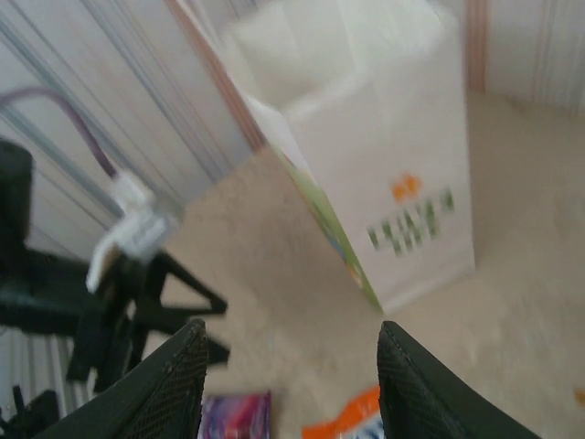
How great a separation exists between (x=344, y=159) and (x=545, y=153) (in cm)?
34.9

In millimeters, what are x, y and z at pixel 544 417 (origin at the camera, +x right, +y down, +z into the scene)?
(202, 159, 285)

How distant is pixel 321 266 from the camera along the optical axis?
0.460 m

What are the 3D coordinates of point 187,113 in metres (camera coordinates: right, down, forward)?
(-0.186, -0.187, 0.650)

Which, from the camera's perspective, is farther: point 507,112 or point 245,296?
point 507,112

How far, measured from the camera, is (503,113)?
1.679 ft

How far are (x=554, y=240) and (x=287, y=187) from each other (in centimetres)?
36.0

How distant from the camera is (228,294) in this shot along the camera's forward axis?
0.488 meters

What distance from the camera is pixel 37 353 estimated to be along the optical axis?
556 millimetres

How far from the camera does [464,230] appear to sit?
12.92 inches

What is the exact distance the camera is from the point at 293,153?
0.241m

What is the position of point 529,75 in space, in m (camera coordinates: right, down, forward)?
(0.327, -0.194, 0.487)

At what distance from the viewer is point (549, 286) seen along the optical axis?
0.344m

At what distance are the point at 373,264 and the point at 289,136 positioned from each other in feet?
0.510

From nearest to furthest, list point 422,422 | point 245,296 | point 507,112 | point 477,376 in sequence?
point 422,422, point 477,376, point 245,296, point 507,112

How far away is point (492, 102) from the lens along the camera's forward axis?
53.4 centimetres

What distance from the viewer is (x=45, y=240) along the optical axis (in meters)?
0.614

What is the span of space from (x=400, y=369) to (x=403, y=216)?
227 millimetres

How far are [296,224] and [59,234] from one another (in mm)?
423

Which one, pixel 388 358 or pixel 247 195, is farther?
pixel 247 195

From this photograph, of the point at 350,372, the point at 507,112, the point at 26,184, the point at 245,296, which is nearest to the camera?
the point at 26,184

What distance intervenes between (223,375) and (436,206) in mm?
299

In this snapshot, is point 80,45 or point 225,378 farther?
point 80,45
